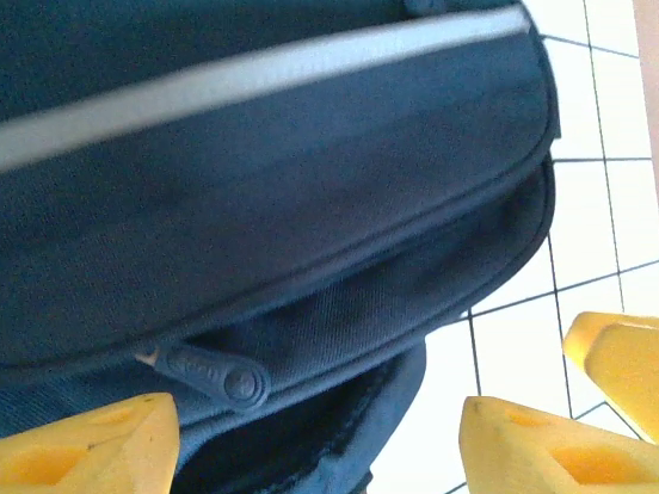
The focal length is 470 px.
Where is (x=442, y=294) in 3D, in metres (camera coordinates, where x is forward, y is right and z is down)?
(0.151, 0.036, 0.015)

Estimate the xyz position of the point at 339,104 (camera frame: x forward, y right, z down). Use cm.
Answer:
(13.9, 0.3, -4.2)

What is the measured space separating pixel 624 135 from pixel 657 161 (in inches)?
2.57

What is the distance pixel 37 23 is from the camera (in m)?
0.109

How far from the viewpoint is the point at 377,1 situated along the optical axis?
16.3 centimetres

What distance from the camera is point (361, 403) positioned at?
183 mm

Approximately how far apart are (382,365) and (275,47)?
0.127 metres

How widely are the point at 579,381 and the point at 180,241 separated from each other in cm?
36.5

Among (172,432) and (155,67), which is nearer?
(172,432)

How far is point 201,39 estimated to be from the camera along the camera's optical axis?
126mm

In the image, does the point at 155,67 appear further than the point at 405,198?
No

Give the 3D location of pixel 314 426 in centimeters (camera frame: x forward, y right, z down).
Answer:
(17.5, -0.6, 6.7)

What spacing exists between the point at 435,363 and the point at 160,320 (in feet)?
0.694

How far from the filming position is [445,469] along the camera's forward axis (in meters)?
0.287

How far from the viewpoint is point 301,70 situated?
13.4 centimetres

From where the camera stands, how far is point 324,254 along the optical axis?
130mm

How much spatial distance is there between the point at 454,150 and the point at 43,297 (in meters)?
0.126

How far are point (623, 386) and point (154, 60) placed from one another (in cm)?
13.9

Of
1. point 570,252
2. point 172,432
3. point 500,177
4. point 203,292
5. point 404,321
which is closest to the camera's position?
point 172,432

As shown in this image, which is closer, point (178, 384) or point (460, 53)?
point (178, 384)

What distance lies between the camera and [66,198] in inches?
4.18

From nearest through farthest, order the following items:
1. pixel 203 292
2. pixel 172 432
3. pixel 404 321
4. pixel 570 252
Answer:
pixel 172 432 < pixel 203 292 < pixel 404 321 < pixel 570 252

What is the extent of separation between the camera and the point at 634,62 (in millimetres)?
467
